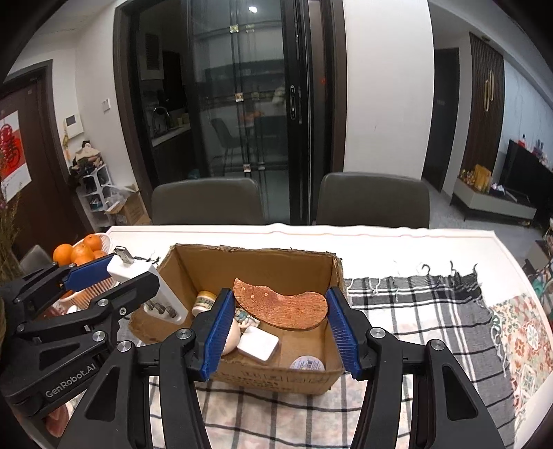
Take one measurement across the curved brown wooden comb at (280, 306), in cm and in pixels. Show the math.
Real span: about 5.0 cm
Edge pixels: (236, 299), (326, 315)
Span in the image = sqrt((326 - 236)^2 + (315 - 299)^2) = 91 px
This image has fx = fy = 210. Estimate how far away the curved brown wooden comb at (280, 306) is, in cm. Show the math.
Distance from the camera = focal length * real span / span in the image = 210 * 5.0 / 91 = 11.5 cm
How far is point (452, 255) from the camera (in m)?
0.438
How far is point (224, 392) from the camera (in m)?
0.249
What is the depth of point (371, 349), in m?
0.069
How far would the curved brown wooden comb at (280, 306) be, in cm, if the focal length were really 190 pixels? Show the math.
Distance from the camera = focal length * real span / span in the image = 190 * 5.0 / 91 = 10.4 cm
